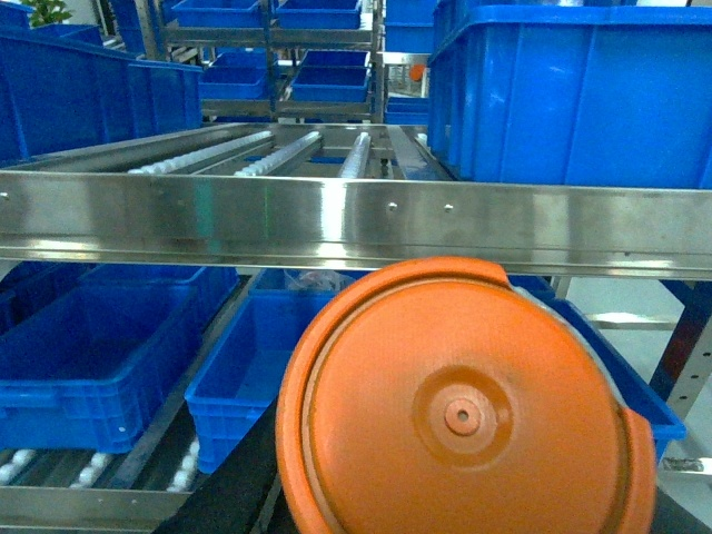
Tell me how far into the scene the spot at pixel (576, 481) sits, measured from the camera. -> The camera is separated from the spot at pixel (576, 481) by 6.5 centimetres.
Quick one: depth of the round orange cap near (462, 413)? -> Measured from the camera, the round orange cap near (462, 413) is 6.6 centimetres away.
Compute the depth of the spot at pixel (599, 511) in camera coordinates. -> The depth of the spot at pixel (599, 511) is 6.4 centimetres.
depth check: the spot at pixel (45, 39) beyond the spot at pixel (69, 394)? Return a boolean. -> False
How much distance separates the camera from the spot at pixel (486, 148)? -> From the viewpoint of this photo, the spot at pixel (486, 148) is 43.7 centimetres away.
